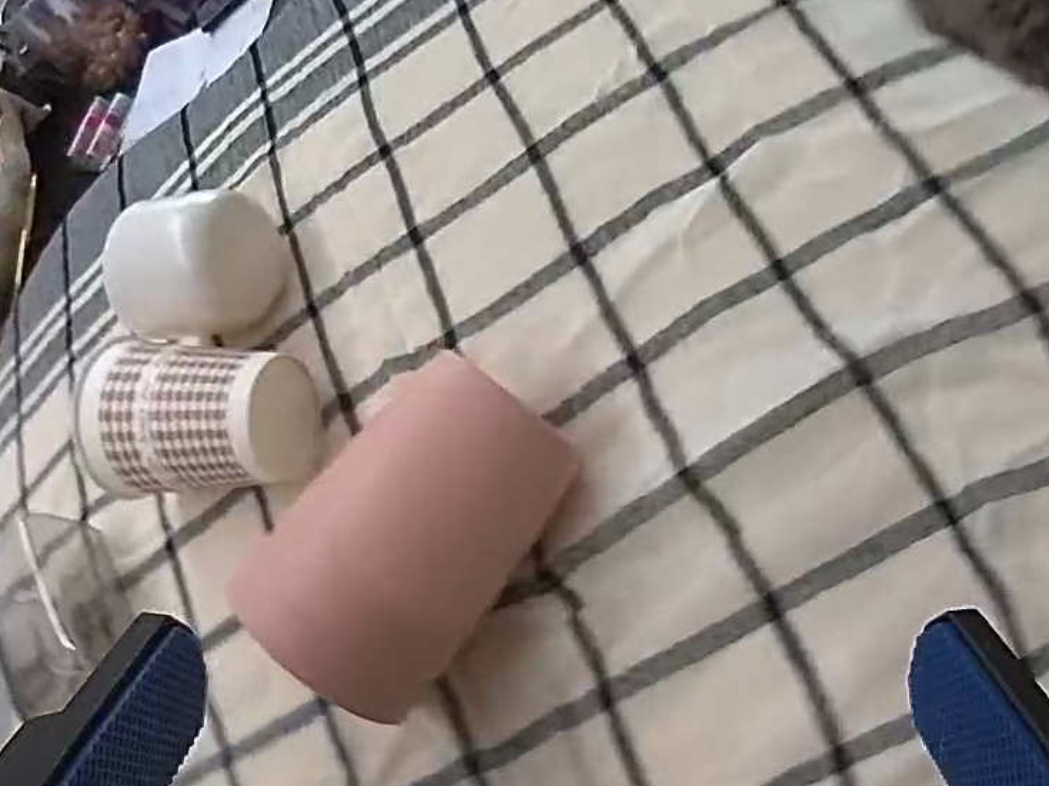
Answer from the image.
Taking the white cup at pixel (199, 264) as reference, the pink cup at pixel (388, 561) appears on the right side in the photo.
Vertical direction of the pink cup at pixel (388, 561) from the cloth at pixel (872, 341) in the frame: down
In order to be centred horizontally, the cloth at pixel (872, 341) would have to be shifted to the left.
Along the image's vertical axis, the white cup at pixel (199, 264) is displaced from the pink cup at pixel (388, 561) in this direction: up.
